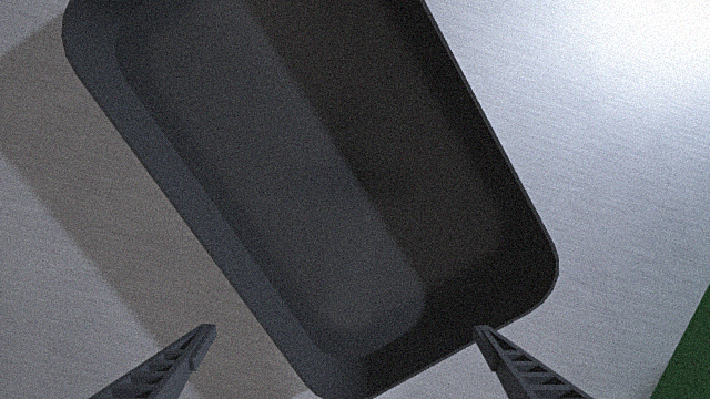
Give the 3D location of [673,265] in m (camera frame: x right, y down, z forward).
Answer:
(0.246, 0.051, 0.301)

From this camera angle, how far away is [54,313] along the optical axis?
302mm

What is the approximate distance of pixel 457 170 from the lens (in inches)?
11.03

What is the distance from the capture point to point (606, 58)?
26.9 cm

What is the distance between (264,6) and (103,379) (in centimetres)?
31.2

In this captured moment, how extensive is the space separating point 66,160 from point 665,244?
446 millimetres

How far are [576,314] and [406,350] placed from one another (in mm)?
140

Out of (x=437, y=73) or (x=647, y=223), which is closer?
(x=437, y=73)

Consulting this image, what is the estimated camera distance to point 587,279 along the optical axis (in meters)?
0.303

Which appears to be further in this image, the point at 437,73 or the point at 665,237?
the point at 665,237

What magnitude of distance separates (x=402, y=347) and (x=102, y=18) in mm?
296

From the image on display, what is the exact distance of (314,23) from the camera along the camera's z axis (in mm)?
258

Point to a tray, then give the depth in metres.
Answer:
(324, 173), 0.279 metres

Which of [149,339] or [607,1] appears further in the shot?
[149,339]

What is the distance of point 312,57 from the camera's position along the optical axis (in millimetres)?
263

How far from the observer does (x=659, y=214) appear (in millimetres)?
293

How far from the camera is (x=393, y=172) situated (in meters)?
0.280

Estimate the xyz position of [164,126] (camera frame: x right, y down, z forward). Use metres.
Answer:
(-0.132, -0.050, 0.271)
